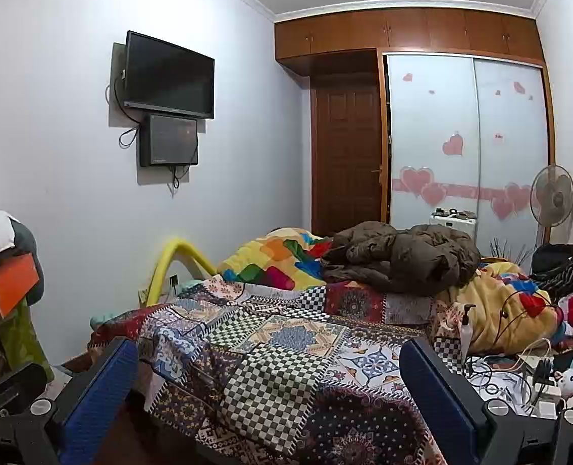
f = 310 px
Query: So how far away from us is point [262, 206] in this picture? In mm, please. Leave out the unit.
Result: 2741
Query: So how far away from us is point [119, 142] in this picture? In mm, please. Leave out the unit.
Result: 1386
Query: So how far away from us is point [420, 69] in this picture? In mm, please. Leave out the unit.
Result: 2228
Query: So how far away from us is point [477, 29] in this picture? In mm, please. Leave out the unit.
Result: 1888
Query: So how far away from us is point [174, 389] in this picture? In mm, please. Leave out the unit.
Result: 645
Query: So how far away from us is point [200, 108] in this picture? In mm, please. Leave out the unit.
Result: 1777
